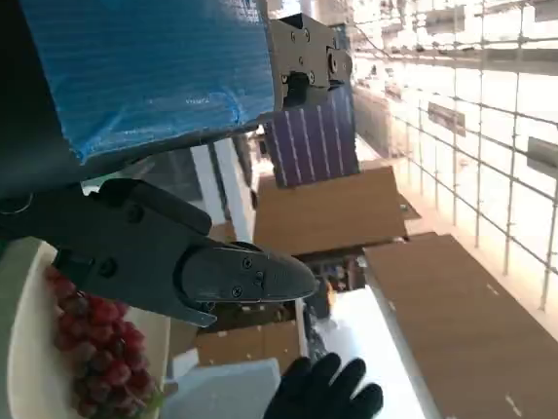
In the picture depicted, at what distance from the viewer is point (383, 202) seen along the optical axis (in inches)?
175.43

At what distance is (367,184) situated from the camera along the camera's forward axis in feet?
15.035

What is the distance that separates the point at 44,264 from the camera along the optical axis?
1.139ft

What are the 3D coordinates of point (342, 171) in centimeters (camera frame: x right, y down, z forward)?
(26.2, -15.5, 157.6)

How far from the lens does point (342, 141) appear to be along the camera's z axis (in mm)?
1518

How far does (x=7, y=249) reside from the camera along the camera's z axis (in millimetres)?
291

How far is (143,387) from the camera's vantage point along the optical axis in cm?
39.5

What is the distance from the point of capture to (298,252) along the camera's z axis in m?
4.252

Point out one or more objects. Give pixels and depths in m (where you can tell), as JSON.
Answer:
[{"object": "plate", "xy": [19, 360]}, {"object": "grapes", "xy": [96, 350], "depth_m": 0.361}]

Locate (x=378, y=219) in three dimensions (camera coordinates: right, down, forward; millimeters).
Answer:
(1140, 117, 4362)

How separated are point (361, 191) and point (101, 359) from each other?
4.363 meters

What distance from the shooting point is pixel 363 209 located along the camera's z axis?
14.592 ft
